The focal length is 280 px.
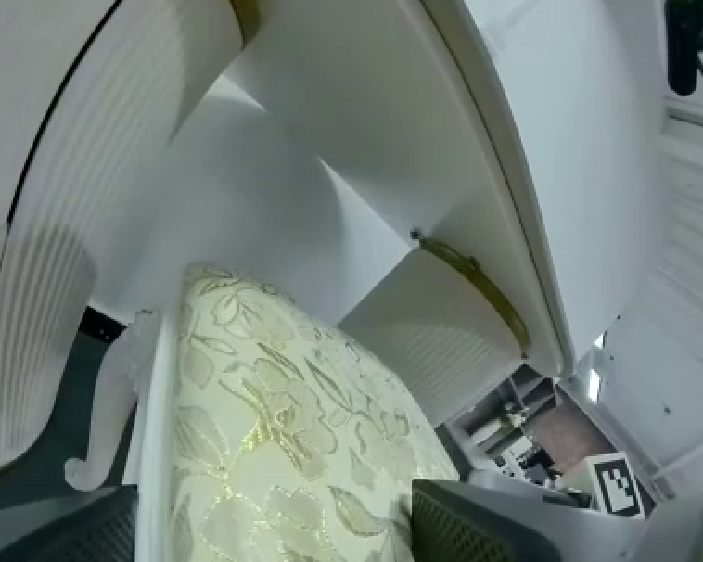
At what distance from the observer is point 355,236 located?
637 millimetres

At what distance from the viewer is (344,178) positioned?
56.8 centimetres

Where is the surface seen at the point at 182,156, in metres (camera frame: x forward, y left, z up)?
(0.449, 0.286, 0.242)

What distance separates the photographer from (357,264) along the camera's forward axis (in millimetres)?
653

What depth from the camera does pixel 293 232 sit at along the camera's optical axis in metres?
0.589

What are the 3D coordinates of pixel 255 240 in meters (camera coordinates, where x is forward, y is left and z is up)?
(0.561, 0.192, 0.089)

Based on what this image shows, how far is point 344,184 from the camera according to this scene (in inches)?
22.87

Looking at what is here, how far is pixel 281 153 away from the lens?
1.719ft

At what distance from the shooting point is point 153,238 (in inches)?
18.62

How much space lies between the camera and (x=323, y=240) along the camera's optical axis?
24.31 inches

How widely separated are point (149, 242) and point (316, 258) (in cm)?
35.2

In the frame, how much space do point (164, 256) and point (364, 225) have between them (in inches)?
16.77

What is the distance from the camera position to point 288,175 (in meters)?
0.544

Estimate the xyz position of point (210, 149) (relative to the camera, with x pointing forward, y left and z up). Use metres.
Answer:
(0.467, 0.239, 0.253)
